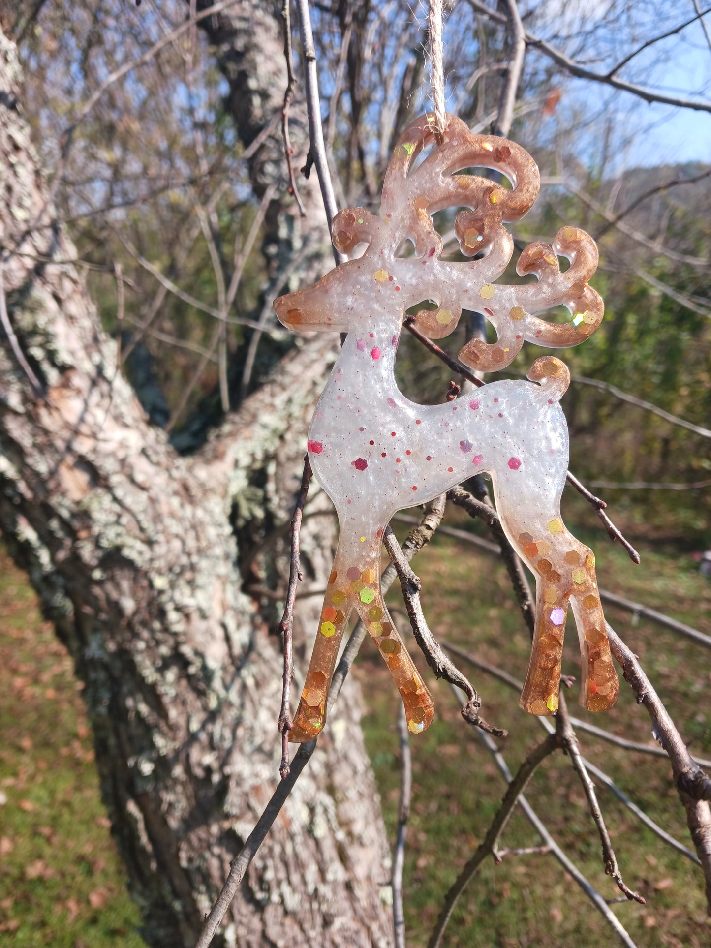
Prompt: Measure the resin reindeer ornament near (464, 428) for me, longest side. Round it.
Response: It's 13 cm long.

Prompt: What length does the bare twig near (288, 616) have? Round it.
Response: Estimated 6 cm.

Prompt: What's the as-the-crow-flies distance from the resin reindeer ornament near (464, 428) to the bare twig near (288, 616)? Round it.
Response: That's roughly 6 cm.

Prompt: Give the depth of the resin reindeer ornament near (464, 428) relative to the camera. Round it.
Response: Its depth is about 18 cm.

